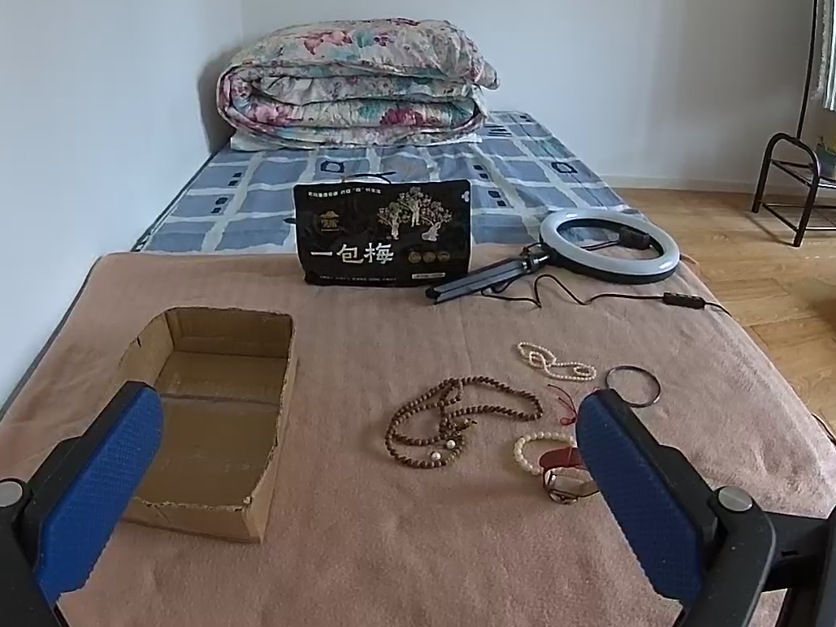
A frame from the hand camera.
Is the black snack bag at pixel (383, 235) more than 100mm wide, edge to edge?
A. Yes
B. No
Answer: A.
Quick question, how long is the black snack bag at pixel (383, 235)?
A. 358mm
B. 234mm
Answer: B.
Say the depth of the cardboard box at pixel (220, 370).
A. 319mm
B. 543mm
C. 187mm
D. 110mm
Answer: B.
